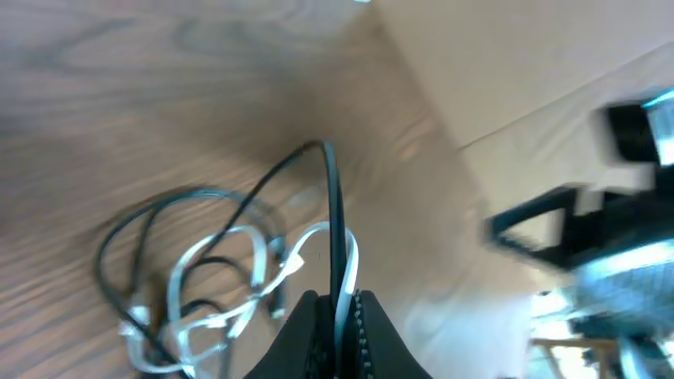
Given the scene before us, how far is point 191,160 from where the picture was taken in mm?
329

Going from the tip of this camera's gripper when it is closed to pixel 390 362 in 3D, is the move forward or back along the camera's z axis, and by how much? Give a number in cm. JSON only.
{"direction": "back", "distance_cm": 3.5}

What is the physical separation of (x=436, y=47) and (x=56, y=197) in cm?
74.6

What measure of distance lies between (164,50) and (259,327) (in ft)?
0.98

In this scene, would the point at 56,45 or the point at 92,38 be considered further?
the point at 92,38

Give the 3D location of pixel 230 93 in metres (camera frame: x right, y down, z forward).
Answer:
(-0.127, -0.112, 0.396)

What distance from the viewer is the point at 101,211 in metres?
0.26

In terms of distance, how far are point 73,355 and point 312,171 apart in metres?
0.29

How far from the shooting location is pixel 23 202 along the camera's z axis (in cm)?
23.1

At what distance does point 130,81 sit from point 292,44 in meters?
0.27

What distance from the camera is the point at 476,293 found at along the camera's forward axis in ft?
2.01

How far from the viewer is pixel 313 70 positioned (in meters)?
0.53

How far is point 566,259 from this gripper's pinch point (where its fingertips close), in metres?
0.22

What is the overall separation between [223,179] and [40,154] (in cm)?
14.2

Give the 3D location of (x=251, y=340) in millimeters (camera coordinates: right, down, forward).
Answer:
(-78, 134, 302)

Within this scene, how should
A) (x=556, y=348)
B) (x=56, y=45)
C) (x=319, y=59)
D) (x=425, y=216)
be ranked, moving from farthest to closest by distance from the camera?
(x=556, y=348)
(x=425, y=216)
(x=319, y=59)
(x=56, y=45)

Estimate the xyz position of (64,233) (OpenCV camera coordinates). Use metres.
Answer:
(-0.195, 0.031, 0.240)

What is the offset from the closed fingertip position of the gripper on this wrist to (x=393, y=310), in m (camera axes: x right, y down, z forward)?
(0.071, 0.123, 0.350)

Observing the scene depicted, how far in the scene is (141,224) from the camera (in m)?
0.28

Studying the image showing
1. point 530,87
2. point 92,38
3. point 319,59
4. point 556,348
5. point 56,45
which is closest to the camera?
point 56,45

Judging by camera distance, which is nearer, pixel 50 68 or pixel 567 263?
pixel 567 263

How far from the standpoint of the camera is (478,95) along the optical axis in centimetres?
75.4

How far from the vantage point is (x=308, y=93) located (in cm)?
49.8

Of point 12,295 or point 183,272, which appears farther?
point 183,272

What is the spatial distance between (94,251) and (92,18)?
0.726 feet

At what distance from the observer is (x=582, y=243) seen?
0.789 ft

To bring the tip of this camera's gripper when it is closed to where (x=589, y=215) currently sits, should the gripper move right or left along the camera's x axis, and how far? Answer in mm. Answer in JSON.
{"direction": "right", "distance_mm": 179}
